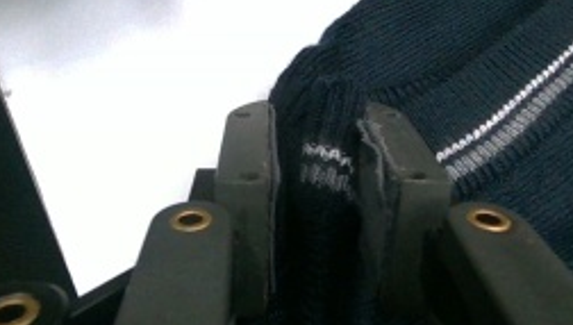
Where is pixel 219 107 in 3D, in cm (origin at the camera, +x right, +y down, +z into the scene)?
(-1.7, -1.4, 12.1)

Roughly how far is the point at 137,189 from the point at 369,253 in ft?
0.18

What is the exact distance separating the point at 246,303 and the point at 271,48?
0.07 metres

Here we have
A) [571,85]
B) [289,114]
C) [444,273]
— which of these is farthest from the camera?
[571,85]

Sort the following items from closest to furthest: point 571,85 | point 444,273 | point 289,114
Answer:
1. point 444,273
2. point 289,114
3. point 571,85

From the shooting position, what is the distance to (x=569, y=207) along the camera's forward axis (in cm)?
10.1

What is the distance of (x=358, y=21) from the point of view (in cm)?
13.4

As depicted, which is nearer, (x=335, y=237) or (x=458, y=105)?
(x=335, y=237)

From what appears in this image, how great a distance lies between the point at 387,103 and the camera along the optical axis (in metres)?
0.11

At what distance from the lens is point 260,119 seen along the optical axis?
0.307 feet

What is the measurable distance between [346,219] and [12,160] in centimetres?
12.5

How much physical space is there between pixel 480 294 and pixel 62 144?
9.2 centimetres

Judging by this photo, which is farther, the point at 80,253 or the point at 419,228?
the point at 80,253

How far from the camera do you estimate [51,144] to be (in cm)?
11.1

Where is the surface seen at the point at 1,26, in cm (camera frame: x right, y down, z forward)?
(-7.1, -3.4, 11.8)

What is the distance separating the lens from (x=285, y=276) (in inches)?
3.62

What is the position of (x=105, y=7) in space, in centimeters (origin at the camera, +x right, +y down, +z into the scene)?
(-4.7, -4.0, 12.5)

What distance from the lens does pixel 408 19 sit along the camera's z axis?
13.8cm

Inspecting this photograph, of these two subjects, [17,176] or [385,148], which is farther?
[17,176]

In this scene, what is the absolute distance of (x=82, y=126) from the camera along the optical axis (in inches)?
4.47

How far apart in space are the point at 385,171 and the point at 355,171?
13 mm

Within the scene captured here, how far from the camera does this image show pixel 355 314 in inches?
3.52
